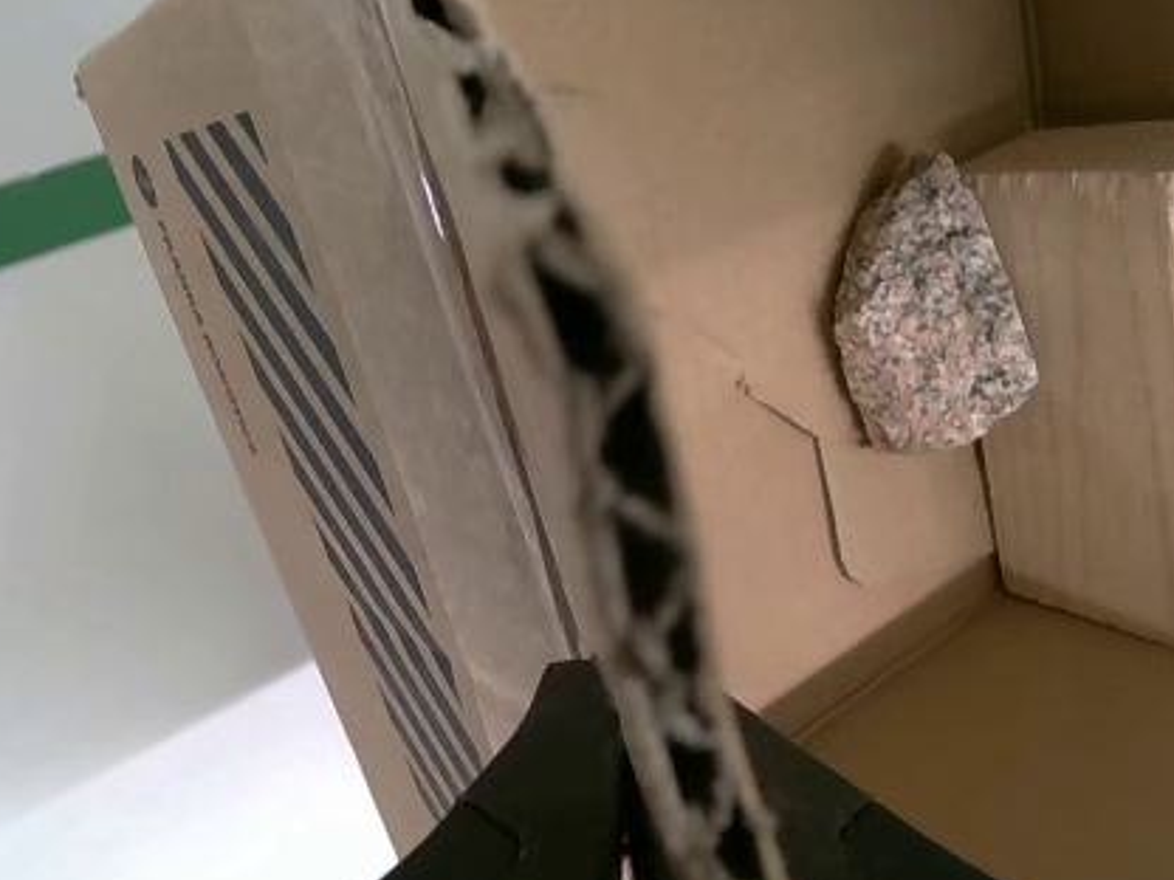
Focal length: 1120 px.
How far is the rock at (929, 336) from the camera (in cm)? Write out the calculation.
Physical size ≈ 6.2 cm
Edges: (884, 191), (963, 444)
Size in the image = √((963 − 884)² + (444 − 191)²) = 265 px
Distance = focal length × physical size / size in the image = 1120 × 6.2 / 265 = 26.2 cm
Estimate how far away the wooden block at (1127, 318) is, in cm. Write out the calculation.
Physical size ≈ 12.2 cm
Edges: (1120, 129), (1139, 634)
Size in the image = √((1139 − 1120)² + (634 − 129)²) = 505 px
Distance = focal length × physical size / size in the image = 1120 × 12.2 / 505 = 27.1 cm
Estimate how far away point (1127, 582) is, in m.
0.275
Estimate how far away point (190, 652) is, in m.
0.201
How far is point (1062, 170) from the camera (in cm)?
24.2
